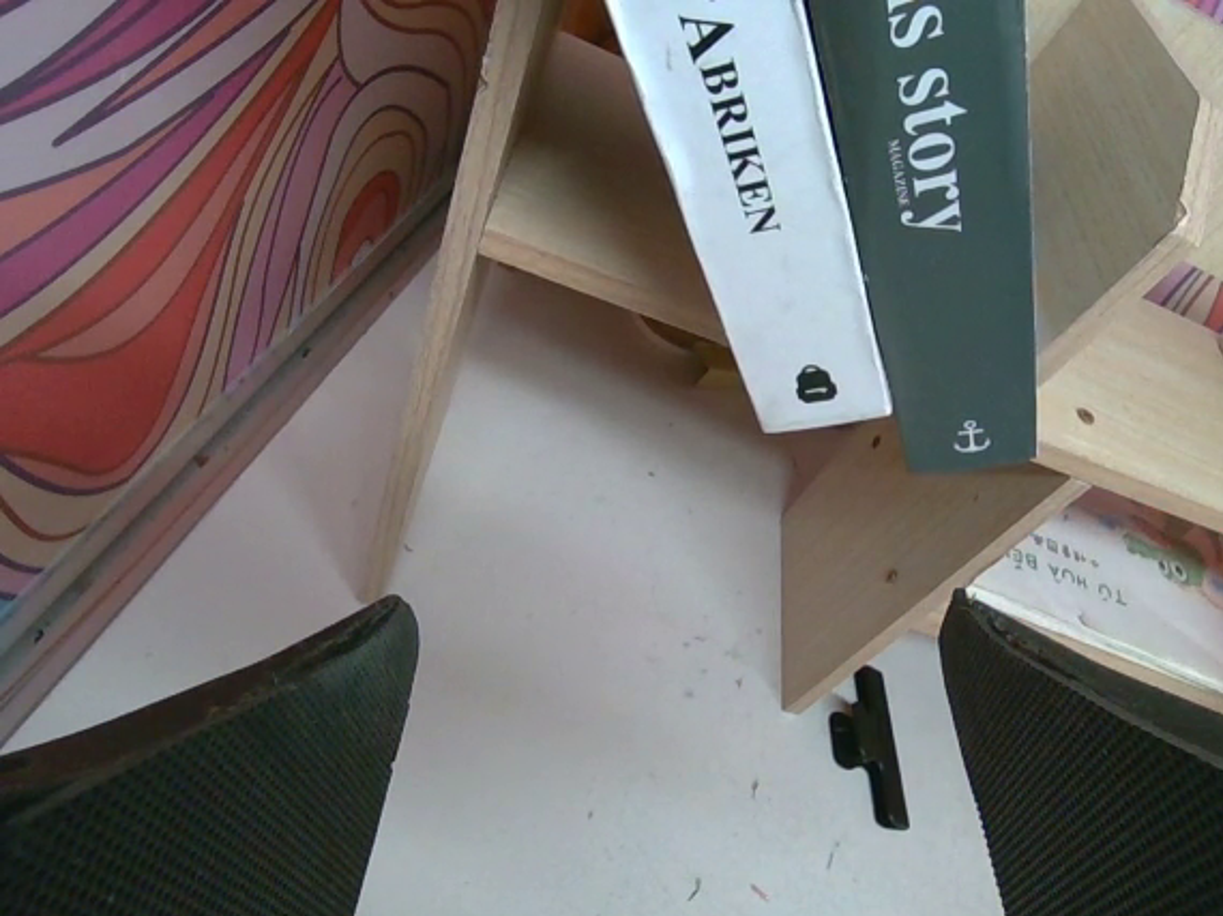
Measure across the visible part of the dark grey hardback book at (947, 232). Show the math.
True size ≈ 4.0 cm
Opposite edges: (856, 236), (1030, 230)
Apparent size = sqrt((1030 - 856)^2 + (236 - 230)^2) = 174 px
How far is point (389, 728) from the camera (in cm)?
13.6
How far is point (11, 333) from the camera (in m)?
0.33
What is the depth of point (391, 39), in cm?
51.4
